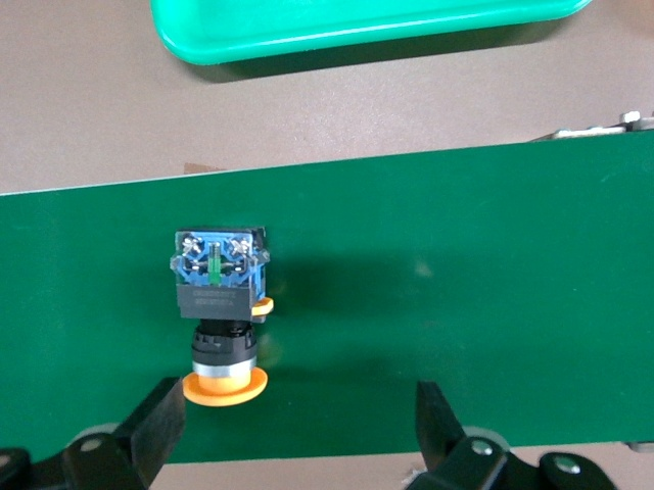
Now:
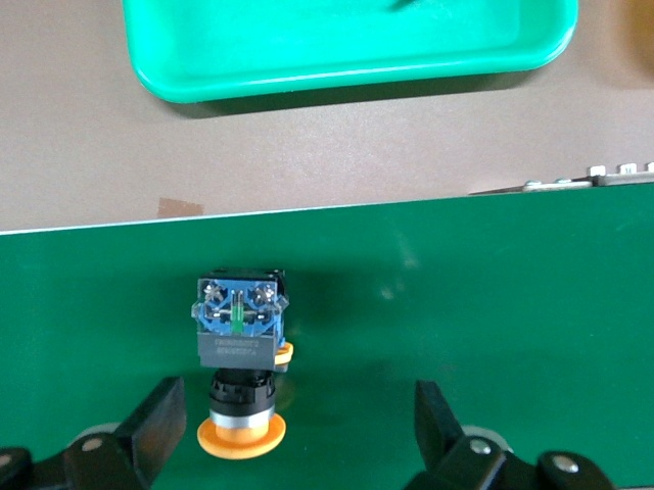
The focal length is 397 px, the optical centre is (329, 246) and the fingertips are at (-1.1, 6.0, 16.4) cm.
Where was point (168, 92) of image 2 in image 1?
[190, 54]
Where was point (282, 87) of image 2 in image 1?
[304, 45]
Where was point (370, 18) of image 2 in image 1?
out of view
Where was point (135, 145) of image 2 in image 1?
[160, 111]
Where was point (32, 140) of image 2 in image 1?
[61, 109]
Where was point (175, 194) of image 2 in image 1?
[199, 159]
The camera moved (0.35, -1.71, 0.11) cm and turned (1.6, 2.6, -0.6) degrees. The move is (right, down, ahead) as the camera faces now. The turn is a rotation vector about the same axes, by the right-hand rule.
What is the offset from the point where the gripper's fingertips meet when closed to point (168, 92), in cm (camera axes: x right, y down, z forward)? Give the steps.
In image 1: (190, 54)
Lens distortion: small
With the camera's turn undone = (190, 54) rotated by (-1.6, -2.6, 0.6) degrees = (173, 63)
Parallax in y = 63 - 92 = -29 px
Pixels from centre = 63 - 246 = -183 px
Depth = (focal length · move down - pixels from centre · move ahead) / parallax = (397 · (-1.71) - (-183) · 0.11) / (-29) = (-678.87 - (-20.13)) / (-29) = -658.74 / (-29) = 22.7 cm
Right of the camera = (x - centre x) · depth / focal length = (168 - 329) · 22.7 / 397 = -9.2 cm
Down from the camera = (y - centre y) · depth / focal length = (92 - 246) · 22.7 / 397 = -8.8 cm
From the fingertips = (right, down, depth) - fingertips = (-9.2, -8.8, 22.7) - (-1.1, 6.0, 16.4) = (-8.1, -14.8, 6.3) cm
Would closing now pinch that exact spot? no
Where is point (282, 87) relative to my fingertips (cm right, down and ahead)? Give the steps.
In image 1: (304, 45)
Lens distortion: small
With the camera's turn undone = (304, 45) rotated by (-1.6, -2.6, 0.6) degrees = (288, 58)
Parallax in y = 58 - 87 = -29 px
Pixels from centre = 58 - 246 = -188 px
Depth = (focal length · move down - pixels from centre · move ahead) / parallax = (397 · (-1.71) - (-188) · 0.11) / (-29) = (-678.87 - (-20.68)) / (-29) = -658.19 / (-29) = 22.7 cm
Right of the camera = (x - centre x) · depth / focal length = (282 - 329) · 22.7 / 397 = -2.7 cm
Down from the camera = (y - centre y) · depth / focal length = (87 - 246) · 22.7 / 397 = -9.1 cm
From the fingertips = (right, down, depth) - fingertips = (-2.7, -9.1, 22.7) - (-1.1, 6.0, 16.4) = (-1.6, -15.1, 6.3) cm
Would closing now pinch that exact spot? no
